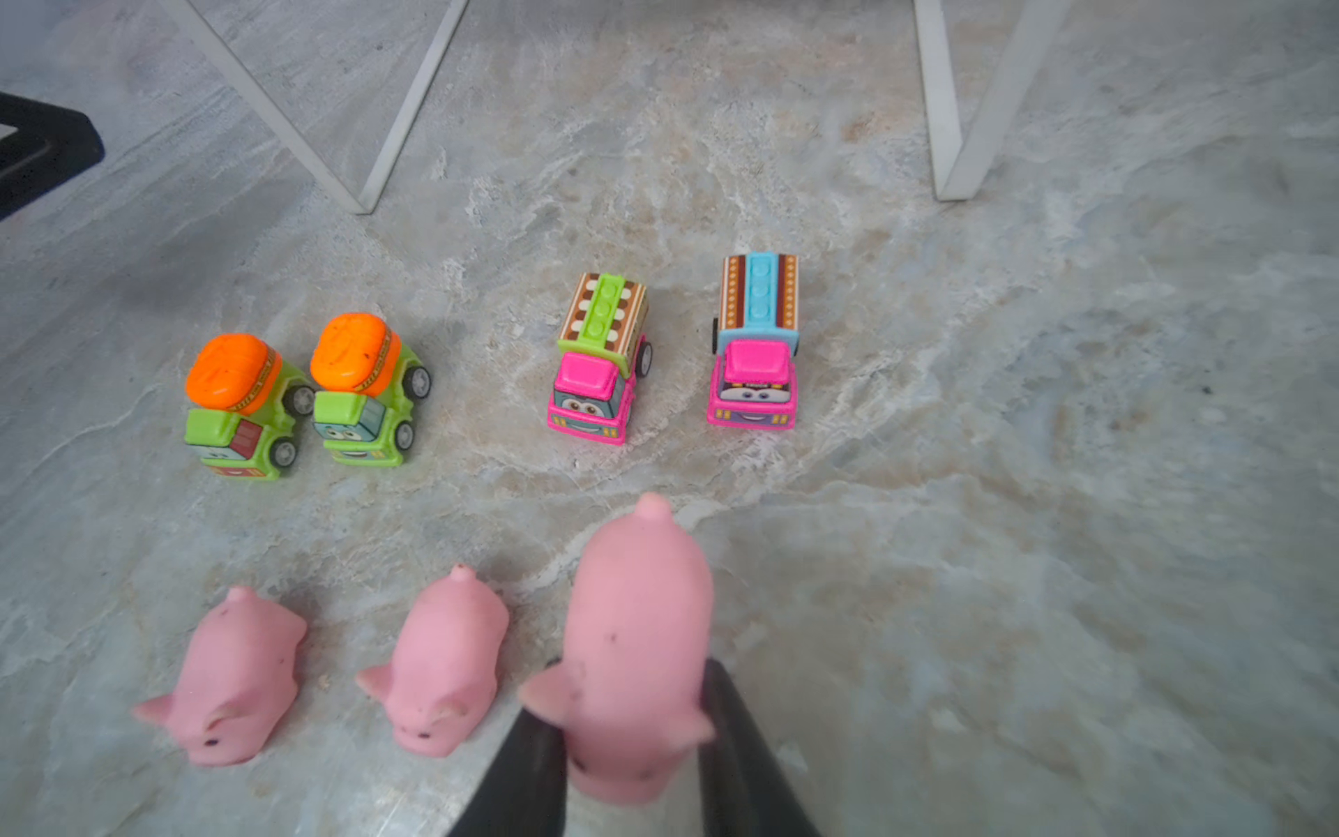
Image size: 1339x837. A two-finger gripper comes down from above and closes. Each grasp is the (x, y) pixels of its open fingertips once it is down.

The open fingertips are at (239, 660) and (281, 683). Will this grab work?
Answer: No

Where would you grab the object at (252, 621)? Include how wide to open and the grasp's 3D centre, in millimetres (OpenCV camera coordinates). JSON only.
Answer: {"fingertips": [[186, 635], [349, 702]], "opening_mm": 75, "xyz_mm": [-127, 80, 161]}

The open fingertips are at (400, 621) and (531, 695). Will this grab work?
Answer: Yes

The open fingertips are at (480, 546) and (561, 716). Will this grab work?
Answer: No

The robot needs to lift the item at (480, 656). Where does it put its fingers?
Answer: [[403, 761], [508, 559]]

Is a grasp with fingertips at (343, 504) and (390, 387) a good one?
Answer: No

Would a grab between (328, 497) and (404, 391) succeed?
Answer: No

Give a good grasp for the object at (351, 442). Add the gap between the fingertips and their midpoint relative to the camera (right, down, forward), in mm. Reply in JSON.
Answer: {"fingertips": [[372, 507], [394, 317]], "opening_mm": 82, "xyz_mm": [-101, -5, 192]}

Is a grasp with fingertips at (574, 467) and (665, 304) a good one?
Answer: Yes

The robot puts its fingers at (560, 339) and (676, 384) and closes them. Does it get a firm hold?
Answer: Yes

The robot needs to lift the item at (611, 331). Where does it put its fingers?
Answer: [[556, 363], [669, 389]]

